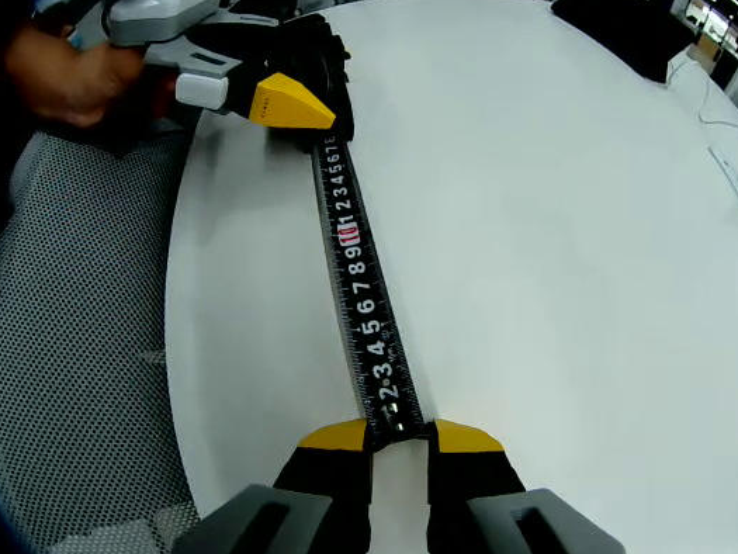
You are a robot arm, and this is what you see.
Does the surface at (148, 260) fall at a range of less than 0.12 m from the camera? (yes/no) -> no
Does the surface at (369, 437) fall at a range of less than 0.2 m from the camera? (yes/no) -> yes
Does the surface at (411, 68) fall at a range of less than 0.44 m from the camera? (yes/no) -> yes
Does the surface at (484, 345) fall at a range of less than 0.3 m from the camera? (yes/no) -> yes
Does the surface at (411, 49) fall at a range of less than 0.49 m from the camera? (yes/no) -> yes
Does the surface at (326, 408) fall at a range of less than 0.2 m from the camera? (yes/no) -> yes
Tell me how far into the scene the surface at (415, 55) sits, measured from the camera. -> approx. 0.228 m
